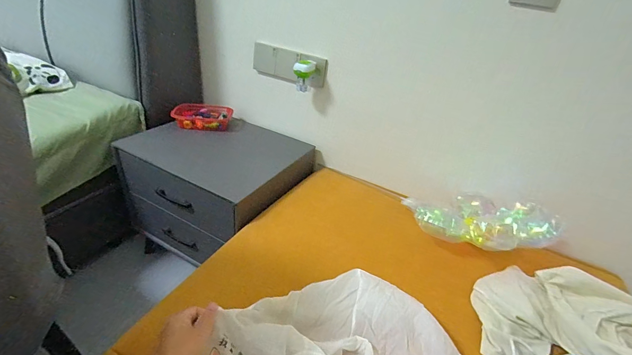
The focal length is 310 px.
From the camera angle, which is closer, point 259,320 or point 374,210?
point 259,320

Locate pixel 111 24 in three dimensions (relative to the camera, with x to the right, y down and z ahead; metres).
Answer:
(-0.885, -0.661, 1.338)

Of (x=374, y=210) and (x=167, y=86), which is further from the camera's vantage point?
(x=167, y=86)

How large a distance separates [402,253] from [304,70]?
55.5 cm

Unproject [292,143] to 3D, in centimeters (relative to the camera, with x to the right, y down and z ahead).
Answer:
(-7.8, -11.5, 105.4)

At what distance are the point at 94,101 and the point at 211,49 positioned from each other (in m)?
0.45

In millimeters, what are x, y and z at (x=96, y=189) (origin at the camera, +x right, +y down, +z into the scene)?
(-674, 36, 954)

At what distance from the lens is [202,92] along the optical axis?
3.745 feet

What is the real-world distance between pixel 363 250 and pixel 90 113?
1030 mm

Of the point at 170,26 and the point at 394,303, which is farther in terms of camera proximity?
the point at 170,26

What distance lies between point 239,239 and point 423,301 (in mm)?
412

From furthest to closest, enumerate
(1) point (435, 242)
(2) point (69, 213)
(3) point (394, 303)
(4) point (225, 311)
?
(2) point (69, 213) > (1) point (435, 242) > (3) point (394, 303) > (4) point (225, 311)

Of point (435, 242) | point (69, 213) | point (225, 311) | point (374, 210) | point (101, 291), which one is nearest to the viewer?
point (225, 311)

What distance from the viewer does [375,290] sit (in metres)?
0.57

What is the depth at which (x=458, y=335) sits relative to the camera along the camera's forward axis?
56.4 cm

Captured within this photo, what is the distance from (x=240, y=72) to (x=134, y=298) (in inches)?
34.28

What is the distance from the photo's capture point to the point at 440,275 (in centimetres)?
67.7

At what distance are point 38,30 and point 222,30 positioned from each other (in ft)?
2.08

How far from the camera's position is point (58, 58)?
111.7 cm

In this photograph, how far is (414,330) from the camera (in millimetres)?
518

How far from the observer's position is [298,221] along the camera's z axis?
765mm

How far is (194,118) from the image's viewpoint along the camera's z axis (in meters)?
1.02

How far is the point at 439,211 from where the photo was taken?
0.84 meters
